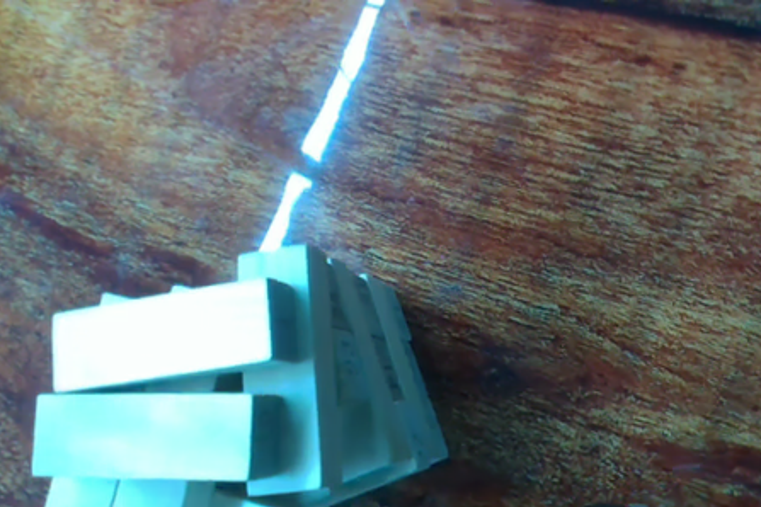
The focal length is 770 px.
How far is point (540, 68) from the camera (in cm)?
32.2
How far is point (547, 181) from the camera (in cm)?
31.4
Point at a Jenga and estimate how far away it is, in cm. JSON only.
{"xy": [228, 409], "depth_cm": 22.2}
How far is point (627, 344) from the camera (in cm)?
29.5
